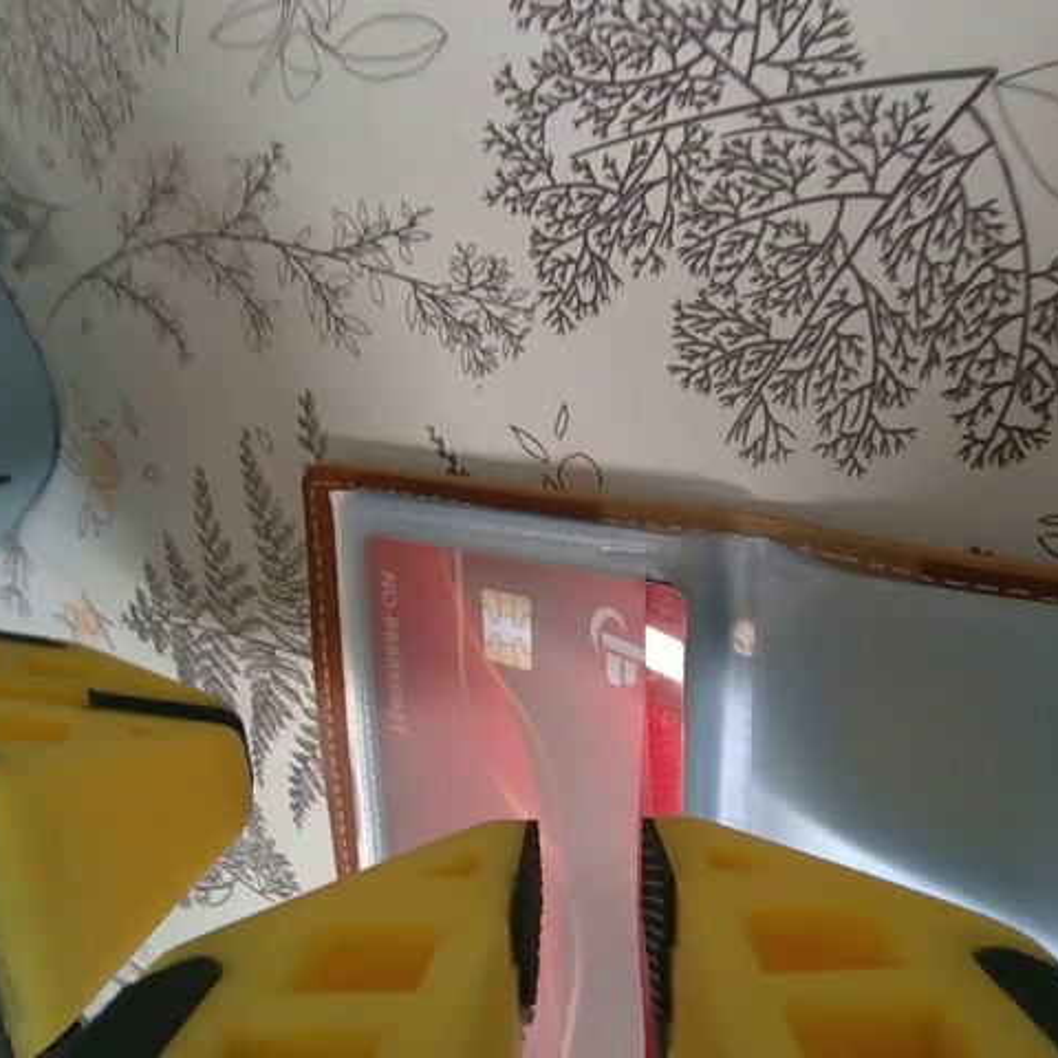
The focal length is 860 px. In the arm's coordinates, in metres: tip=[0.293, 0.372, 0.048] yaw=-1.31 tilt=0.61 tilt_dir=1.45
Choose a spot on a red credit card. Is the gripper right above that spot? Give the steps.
Red credit card: at (527, 677)
Going straight down, the gripper lands at: (678, 775)
Error right in the picture ≈ -0.023 m
Error up in the picture ≈ 0.009 m
Picture right, in the arm's axes = (cos(yaw), sin(yaw)) = (cos(-1.31), sin(-1.31)) = (0.258, -0.966)
Picture up, in the arm's axes = (-sin(yaw), cos(yaw)) = (0.966, 0.258)
Move = error right × picture right + error up × picture up = -0.023 × (0.258, -0.966) + 0.009 × (0.966, 0.258) = (0.003, 0.025) m
Target = tip + move = (0.293, 0.372) + (0.003, 0.025) = (0.296, 0.397) m
Distance to move = √(0.003² + 0.025²) = 0.025 m
Lined up (within 0.02 m)? 0.025 ≥ 0.02, so no
